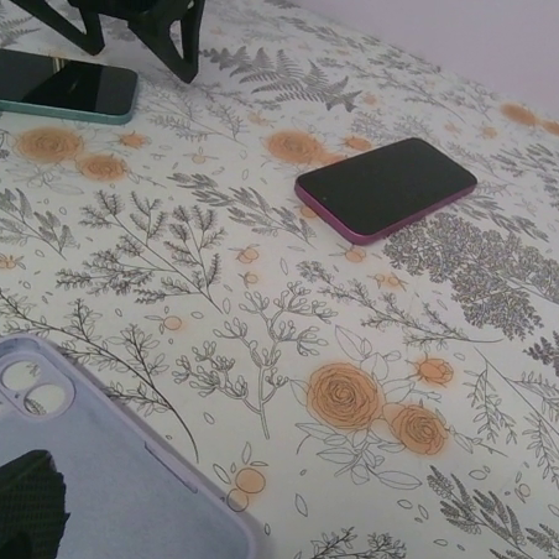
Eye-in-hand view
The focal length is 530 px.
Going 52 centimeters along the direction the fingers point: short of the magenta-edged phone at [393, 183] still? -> No
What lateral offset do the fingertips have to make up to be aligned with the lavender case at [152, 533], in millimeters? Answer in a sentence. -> The off-center distance of the lavender case at [152, 533] from the gripper centerline is 68 millimeters left.
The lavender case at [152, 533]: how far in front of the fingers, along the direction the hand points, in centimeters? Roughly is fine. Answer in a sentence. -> Depth-wise, along the approach, the lavender case at [152, 533] lies in front of the fingers by 7 centimeters.
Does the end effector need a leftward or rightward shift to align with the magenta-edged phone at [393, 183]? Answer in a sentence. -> With respect to the fingers, the magenta-edged phone at [393, 183] is located on the right.
